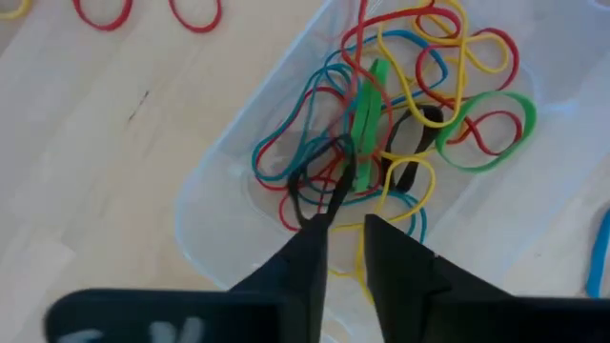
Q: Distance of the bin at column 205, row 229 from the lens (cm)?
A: 18.8
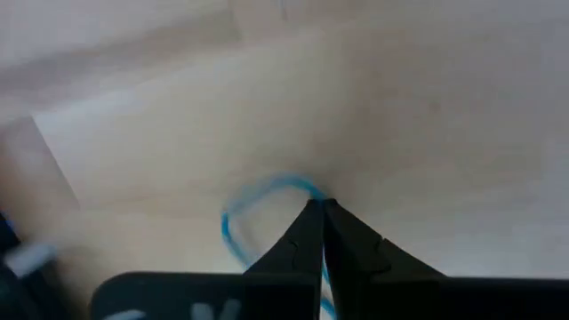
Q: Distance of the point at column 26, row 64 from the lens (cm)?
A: 11.5
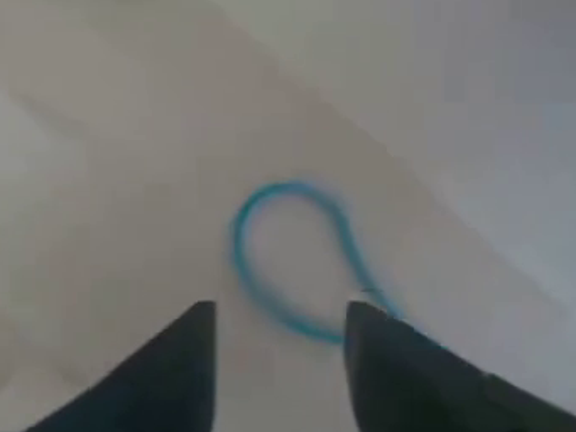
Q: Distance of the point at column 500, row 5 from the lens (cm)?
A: 15.6
